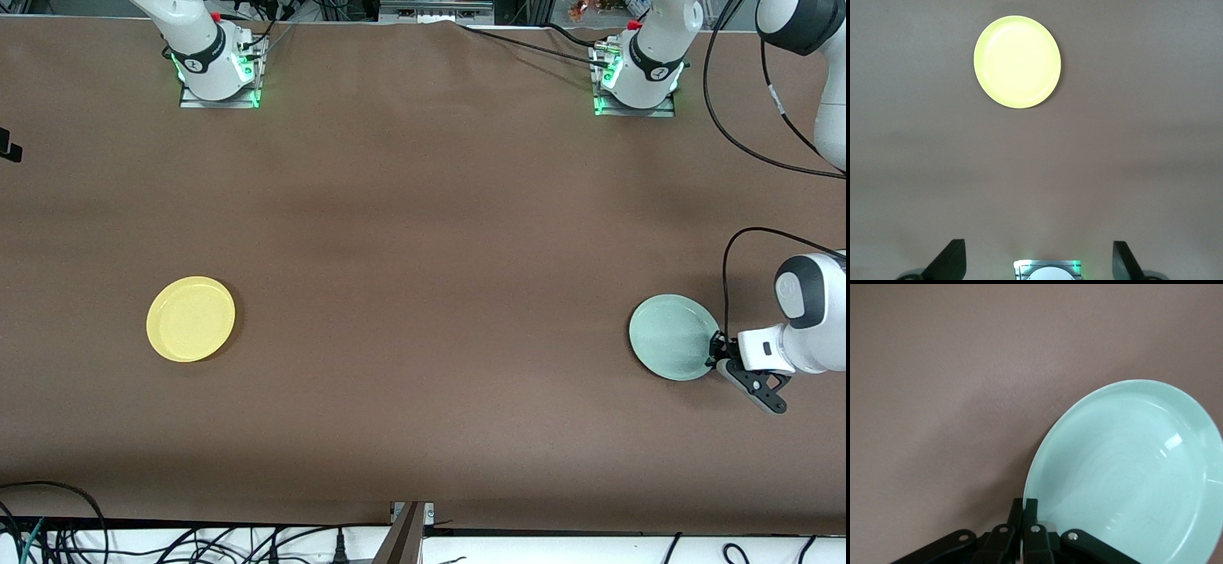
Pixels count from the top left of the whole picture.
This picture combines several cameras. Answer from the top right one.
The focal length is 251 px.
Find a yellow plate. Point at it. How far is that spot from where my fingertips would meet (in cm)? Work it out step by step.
Where the fingertips would meet: pixel (1042, 247), depth ≈ 16.4 cm
Yellow plate: pixel (1017, 62), depth ≈ 53.7 cm
Ahead = object depth - fingertip depth = 53.7 - 16.4 = 37.3 cm
Right of the fingertips ≈ -7.7 cm
Down from the fingertips ≈ -26.2 cm
Total distance = √(ahead² + right² + down²) = √(37.3² + (-7.7)² + (-26.2)²) = 46.2 cm
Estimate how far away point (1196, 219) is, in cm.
65.3
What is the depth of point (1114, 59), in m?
0.531
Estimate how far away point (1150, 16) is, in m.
0.500
